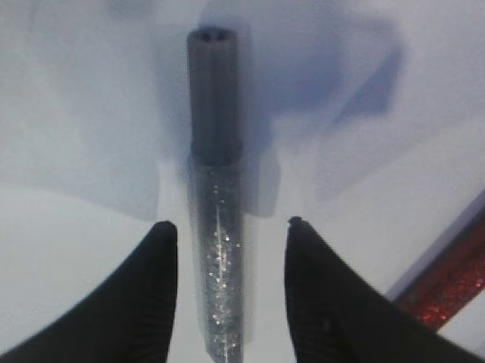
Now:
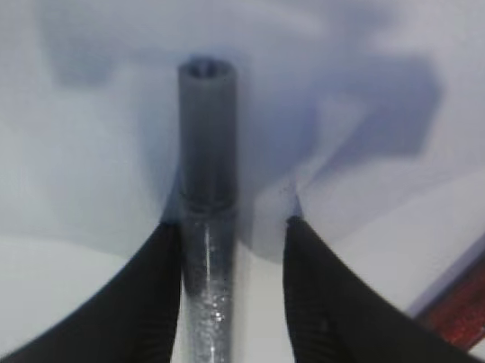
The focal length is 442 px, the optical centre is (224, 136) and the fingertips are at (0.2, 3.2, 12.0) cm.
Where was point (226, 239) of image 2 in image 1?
[232, 194]
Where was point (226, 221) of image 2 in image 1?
[231, 176]
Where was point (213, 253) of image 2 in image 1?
[220, 205]
